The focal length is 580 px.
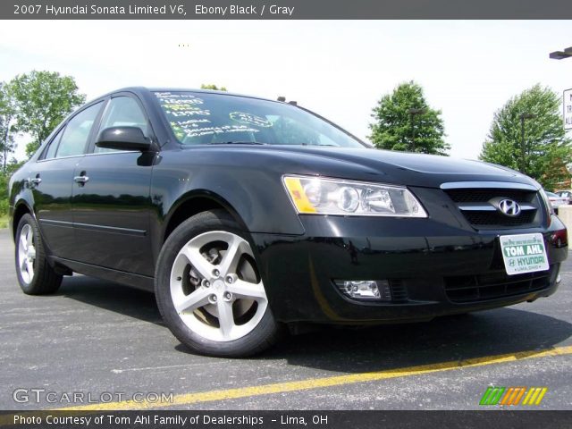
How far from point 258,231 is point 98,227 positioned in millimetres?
1560

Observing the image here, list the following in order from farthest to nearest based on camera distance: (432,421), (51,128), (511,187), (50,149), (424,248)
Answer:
1. (51,128)
2. (50,149)
3. (511,187)
4. (424,248)
5. (432,421)

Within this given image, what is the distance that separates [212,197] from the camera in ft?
9.53

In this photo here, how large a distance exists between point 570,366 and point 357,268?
1.18 meters

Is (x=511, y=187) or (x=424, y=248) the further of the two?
(x=511, y=187)

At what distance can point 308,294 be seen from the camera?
99.9 inches

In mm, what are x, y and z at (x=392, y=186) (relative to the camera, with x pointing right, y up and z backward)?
(480, 127, -2621)

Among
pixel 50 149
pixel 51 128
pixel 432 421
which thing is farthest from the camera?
pixel 51 128

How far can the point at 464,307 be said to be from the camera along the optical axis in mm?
2621

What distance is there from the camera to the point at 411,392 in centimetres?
238

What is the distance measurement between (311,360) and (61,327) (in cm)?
179

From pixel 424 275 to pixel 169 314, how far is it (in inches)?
52.9

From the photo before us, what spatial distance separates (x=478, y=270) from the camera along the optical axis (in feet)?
8.55

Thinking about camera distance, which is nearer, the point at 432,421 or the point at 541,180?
the point at 432,421

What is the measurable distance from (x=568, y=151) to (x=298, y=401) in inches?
2055

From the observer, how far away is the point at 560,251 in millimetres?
3109

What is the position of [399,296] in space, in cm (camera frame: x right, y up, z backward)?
(49, -35, -253)

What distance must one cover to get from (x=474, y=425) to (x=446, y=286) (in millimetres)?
675

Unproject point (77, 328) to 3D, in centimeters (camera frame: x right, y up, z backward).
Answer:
(-132, -72, -370)

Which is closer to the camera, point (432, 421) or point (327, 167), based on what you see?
point (432, 421)

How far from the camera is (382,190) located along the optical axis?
260cm

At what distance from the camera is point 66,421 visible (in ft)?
7.09

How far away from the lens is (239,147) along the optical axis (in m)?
3.18
